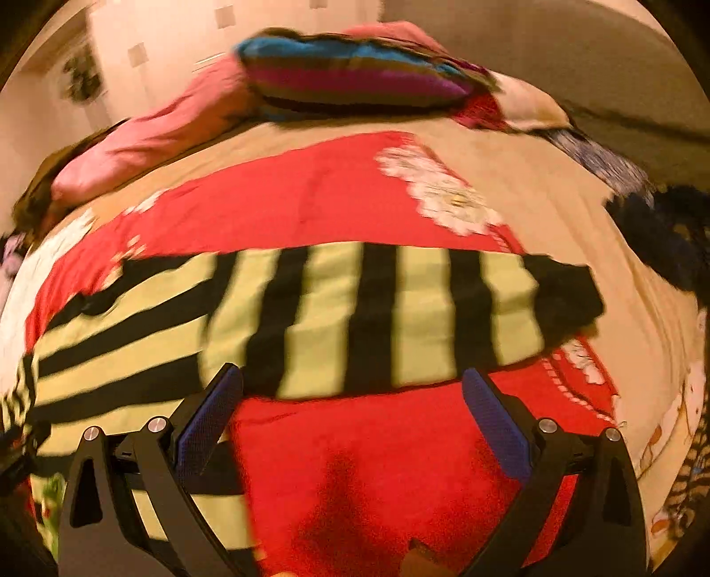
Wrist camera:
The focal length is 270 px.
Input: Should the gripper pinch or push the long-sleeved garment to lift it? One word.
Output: Pinch
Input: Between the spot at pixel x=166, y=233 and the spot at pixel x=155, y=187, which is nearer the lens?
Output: the spot at pixel x=166, y=233
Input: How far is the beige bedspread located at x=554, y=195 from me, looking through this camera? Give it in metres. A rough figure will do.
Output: roughly 0.34 m
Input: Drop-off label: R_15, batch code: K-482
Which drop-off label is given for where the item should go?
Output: The drop-off label is R_15.
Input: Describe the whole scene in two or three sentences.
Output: A wide-angle view looks across a bed with a beige cover and a red floral cloth on top, and a striped garment lies across it with one sleeve stretched to the right. Pillows and bunched fabric are piled at the far side, including a multicoloured striped one and a pink one. Two dark gripper jaws with bluish pads come in from the bottom edge.
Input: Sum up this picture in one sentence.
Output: A two-jawed gripper is held over a bed where a black and yellow striped garment is spread out on red floral fabric.
